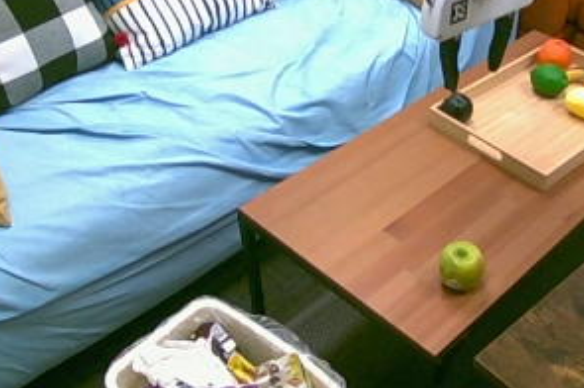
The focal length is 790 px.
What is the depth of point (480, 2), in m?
1.047
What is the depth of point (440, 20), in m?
1.008
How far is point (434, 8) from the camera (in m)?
1.005
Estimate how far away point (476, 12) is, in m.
1.050
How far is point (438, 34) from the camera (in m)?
1.018
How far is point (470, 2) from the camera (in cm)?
103.5
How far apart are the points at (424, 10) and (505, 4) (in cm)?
13.5
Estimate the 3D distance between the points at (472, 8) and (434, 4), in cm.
6.4
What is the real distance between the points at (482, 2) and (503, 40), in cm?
10.3
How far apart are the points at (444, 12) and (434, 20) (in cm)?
1.6
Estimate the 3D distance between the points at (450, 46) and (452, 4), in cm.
7.3
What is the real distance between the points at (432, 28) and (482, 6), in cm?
8.4
